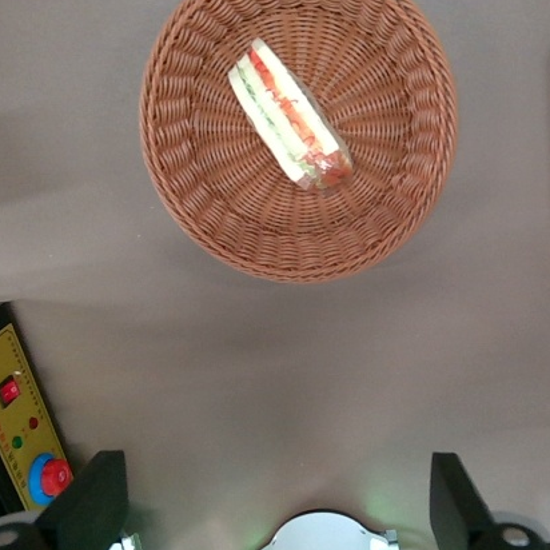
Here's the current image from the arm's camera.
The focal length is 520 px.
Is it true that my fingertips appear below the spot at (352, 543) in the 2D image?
No.

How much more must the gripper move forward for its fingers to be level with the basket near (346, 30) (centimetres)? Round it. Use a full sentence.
The axial distance from the jaws to the basket near (346, 30) is 36 cm.

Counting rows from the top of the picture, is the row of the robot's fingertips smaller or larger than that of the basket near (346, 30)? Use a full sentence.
The row number is larger for the robot's fingertips.

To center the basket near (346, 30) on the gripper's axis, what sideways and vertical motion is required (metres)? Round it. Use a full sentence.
In the gripper frame, pointing the fingers straight at the basket near (346, 30) calls for a shift of 0.04 m to the right and 0.24 m up.

